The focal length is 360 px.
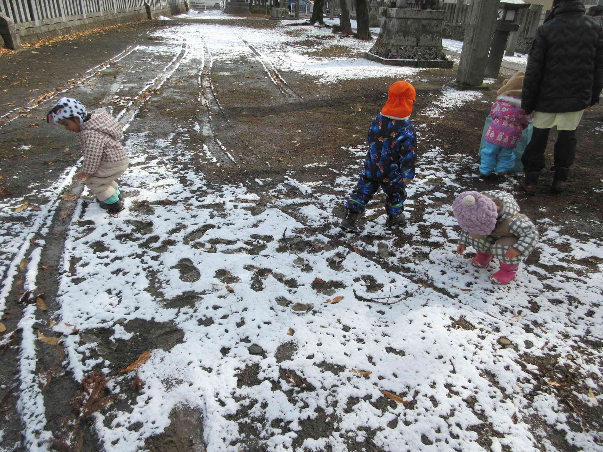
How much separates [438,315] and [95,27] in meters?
18.8

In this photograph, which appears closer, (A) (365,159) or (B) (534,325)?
(B) (534,325)

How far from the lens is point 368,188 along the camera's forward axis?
10.4ft

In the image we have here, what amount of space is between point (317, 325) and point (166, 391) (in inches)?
36.6

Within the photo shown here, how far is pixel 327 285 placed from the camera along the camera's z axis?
262 cm

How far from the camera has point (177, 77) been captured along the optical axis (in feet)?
27.3

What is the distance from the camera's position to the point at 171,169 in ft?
13.7

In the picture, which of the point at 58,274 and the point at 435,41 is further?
the point at 435,41

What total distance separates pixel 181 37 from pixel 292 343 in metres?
16.0

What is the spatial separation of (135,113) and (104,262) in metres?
3.97

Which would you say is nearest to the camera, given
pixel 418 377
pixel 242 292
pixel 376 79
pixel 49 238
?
pixel 418 377

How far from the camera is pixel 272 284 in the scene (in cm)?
261

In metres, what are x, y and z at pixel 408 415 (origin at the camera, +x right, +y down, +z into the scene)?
(0.53, 0.95, 1.80)

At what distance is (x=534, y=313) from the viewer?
2373mm

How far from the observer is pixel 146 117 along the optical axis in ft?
18.8

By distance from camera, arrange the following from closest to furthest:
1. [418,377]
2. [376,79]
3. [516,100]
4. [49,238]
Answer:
[418,377]
[49,238]
[516,100]
[376,79]

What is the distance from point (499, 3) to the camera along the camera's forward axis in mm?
7465

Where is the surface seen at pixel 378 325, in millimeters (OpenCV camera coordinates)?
(487, 629, 2289)

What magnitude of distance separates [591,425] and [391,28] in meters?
11.1

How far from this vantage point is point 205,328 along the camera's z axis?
87.8 inches

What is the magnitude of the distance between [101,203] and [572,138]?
4.62 m

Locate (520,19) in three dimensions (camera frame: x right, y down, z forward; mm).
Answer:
(8372, -7898, 13797)

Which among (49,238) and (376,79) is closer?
(49,238)
